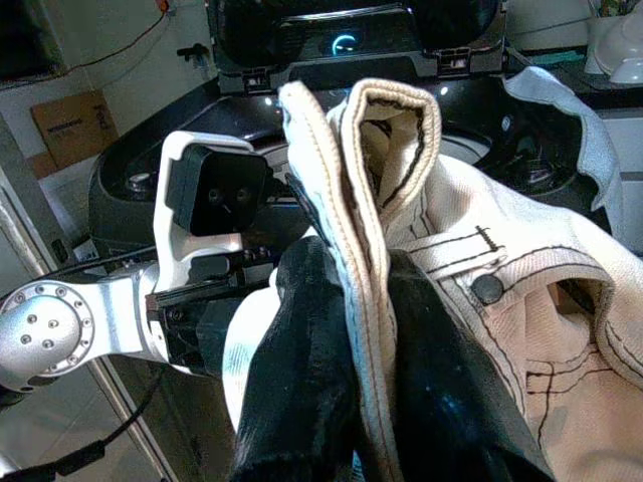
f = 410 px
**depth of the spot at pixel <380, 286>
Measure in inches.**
2.4 in

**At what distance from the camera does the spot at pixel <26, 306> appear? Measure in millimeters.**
236 mm

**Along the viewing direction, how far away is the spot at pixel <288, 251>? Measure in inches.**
3.3 in

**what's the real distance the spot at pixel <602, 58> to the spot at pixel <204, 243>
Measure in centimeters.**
95.0 cm

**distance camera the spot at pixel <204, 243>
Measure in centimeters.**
20.0 cm

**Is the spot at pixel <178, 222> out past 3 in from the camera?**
Yes

